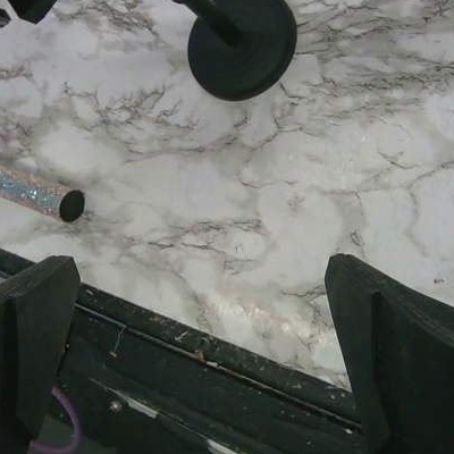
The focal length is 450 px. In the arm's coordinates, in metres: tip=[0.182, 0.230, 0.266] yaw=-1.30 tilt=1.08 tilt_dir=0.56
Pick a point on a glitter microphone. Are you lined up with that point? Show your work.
Glitter microphone: at (6, 181)
Going straight down, the gripper lands at: (354, 267)
Error right in the picture ≈ -0.381 m
Error up in the picture ≈ 0.105 m
Picture right, in the arm's axes = (cos(yaw), sin(yaw)) = (cos(-1.30), sin(-1.30)) = (0.267, -0.964)
Picture up, in the arm's axes = (-sin(yaw), cos(yaw)) = (0.964, 0.267)
Move = error right × picture right + error up × picture up = -0.381 × (0.267, -0.964) + 0.105 × (0.964, 0.267) = (-0.001, 0.395) m
New position = tip + move = (0.182, 0.230) + (-0.001, 0.395) = (0.181, 0.625) m
Length of the move = √((-0.001)² + 0.395²) = 0.395 m
Lined up (within 0.02 m)? 0.395 ≥ 0.02, so no
